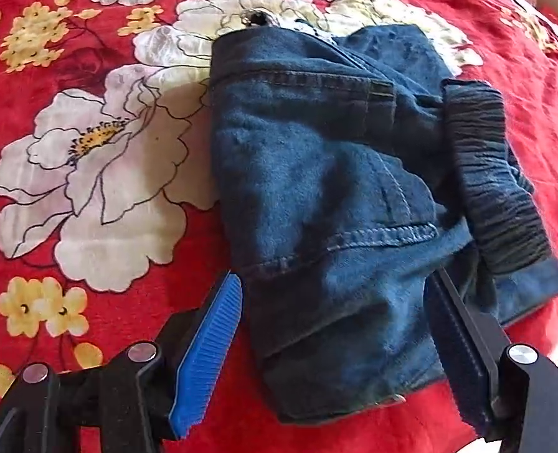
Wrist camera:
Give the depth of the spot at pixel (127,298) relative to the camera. Maybe 6.3 in.
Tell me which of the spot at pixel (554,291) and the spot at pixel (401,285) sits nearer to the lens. The spot at pixel (401,285), I think.
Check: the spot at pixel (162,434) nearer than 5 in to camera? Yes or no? yes
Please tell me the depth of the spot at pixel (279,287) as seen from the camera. I'd say 5.7 in.
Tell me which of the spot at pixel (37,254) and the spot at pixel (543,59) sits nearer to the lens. It's the spot at pixel (37,254).
